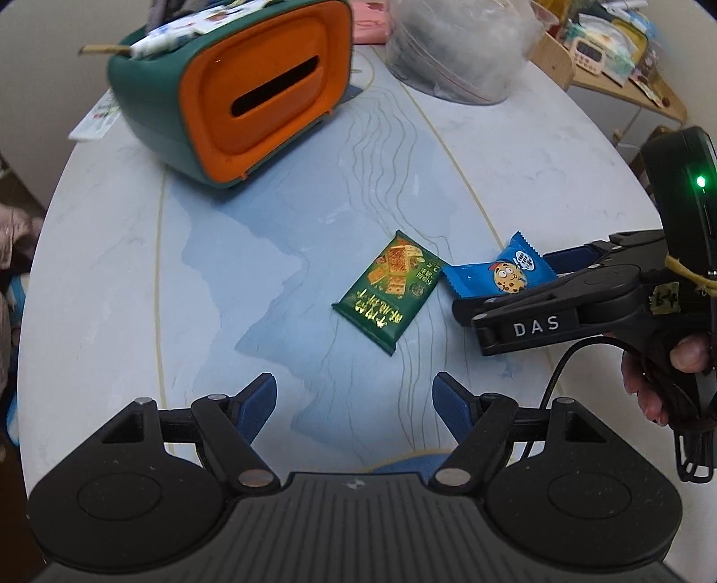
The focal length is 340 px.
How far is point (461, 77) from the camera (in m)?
0.32
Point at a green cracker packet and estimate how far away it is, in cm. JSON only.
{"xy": [397, 284], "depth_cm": 23.7}
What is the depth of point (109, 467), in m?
0.05
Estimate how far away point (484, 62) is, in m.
0.30
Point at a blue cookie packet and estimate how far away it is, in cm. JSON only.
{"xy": [519, 268], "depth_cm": 22.2}
